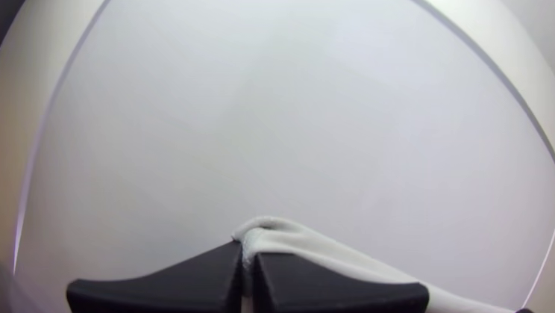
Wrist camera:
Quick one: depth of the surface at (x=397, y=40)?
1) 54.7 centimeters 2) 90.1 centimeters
1
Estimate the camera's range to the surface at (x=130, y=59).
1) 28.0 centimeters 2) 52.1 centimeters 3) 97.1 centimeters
2
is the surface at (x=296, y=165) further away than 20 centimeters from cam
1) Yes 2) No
1
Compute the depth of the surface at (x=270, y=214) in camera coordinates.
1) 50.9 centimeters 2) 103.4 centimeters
1
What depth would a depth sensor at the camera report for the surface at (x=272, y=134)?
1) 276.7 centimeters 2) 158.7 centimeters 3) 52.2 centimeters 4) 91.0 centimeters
3
